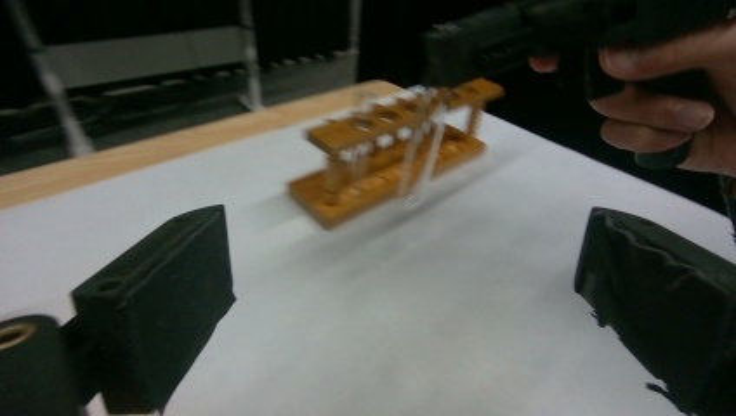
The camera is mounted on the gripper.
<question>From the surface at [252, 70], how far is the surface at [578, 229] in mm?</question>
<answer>roughly 1709 millimeters</answer>
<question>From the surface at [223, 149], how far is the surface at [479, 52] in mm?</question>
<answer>roughly 336 millimeters</answer>
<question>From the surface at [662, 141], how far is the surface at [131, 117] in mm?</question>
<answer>roughly 2028 millimeters</answer>
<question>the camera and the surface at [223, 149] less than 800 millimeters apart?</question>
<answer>yes</answer>
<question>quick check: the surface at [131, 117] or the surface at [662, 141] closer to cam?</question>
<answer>the surface at [662, 141]</answer>
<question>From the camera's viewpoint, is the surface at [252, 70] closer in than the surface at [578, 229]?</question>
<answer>no</answer>
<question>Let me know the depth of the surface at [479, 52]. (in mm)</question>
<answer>roughly 169 millimeters</answer>
